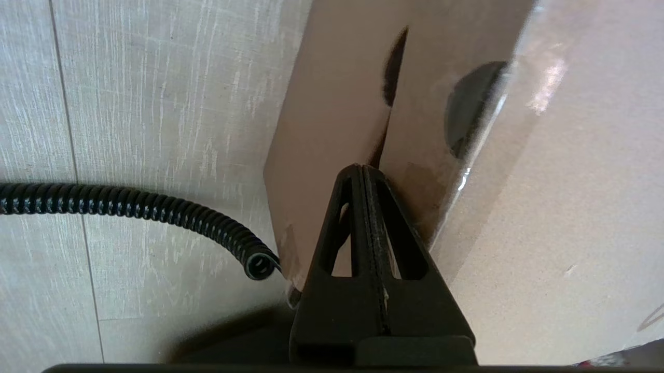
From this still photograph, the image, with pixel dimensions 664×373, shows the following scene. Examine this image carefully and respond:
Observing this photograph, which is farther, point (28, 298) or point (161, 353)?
point (161, 353)

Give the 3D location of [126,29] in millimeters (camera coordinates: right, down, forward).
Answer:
(-118, -93, 193)

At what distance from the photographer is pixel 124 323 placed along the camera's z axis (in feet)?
1.167

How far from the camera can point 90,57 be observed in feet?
0.640

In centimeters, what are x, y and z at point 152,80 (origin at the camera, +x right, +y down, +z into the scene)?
(-11.4, -7.1, 21.4)

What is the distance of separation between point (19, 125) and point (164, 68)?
9.3cm

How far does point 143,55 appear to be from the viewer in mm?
204

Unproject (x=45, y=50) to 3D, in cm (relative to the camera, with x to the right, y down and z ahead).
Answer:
(-15.9, -7.8, 18.6)

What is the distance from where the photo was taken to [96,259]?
287mm

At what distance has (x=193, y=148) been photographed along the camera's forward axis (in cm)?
25.5

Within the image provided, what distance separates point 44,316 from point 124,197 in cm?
16.8

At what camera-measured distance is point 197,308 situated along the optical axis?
38.6cm

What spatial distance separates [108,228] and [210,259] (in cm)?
9.9

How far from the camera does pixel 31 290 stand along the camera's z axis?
28.3cm

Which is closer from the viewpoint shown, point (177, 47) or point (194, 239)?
point (177, 47)

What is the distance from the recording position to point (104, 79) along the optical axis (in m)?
0.204

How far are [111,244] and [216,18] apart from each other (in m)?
0.206

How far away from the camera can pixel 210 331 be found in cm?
42.0

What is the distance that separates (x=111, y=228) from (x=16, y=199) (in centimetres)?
6.4

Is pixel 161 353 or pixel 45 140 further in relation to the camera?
pixel 161 353

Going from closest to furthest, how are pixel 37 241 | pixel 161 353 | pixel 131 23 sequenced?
pixel 131 23 < pixel 37 241 < pixel 161 353

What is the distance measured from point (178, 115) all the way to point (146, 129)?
0.024 meters

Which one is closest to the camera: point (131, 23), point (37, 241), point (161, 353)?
point (131, 23)
